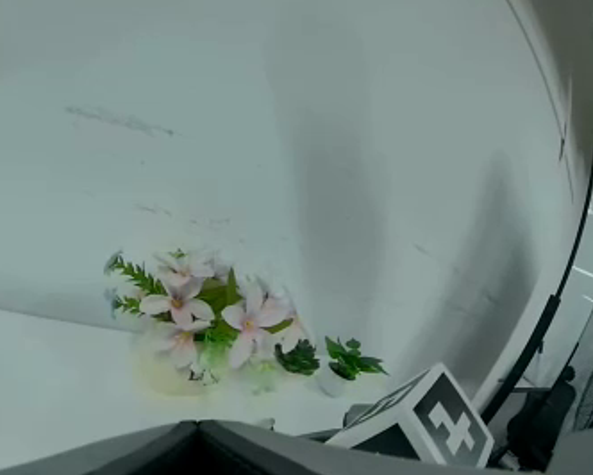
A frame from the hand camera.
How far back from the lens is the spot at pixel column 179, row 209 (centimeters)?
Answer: 39 cm
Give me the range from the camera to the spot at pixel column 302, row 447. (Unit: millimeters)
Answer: 79 mm
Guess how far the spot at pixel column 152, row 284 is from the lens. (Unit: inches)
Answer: 10 in
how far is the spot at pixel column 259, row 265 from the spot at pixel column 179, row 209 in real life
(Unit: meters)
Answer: 0.18 m
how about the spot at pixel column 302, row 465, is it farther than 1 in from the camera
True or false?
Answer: true
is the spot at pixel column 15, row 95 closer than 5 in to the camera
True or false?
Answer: false
